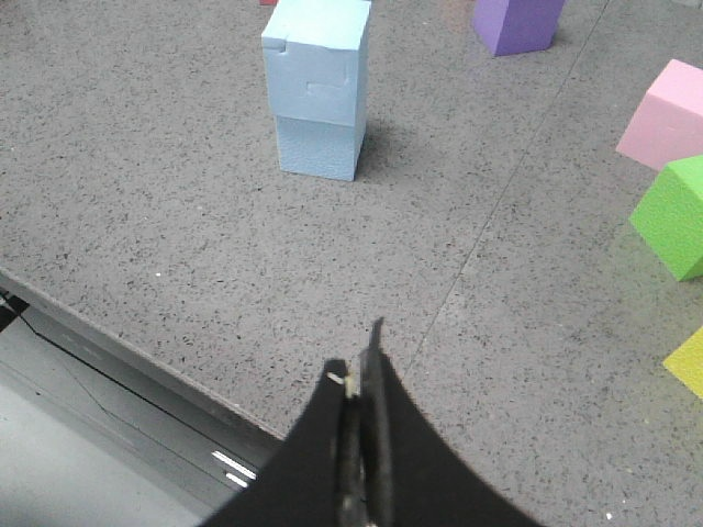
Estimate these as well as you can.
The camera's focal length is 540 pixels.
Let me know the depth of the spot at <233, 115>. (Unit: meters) It's roughly 0.472 meters from the lens.
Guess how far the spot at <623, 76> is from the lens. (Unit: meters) The camera is 0.526 meters from the spot at <623, 76>.
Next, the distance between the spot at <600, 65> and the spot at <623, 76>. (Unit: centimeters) It comes to 2.5 centimeters.
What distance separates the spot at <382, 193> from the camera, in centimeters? Close to 42.2 centimeters.
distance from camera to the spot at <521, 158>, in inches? It's about 17.8 inches away.
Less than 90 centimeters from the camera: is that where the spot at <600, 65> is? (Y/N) Y
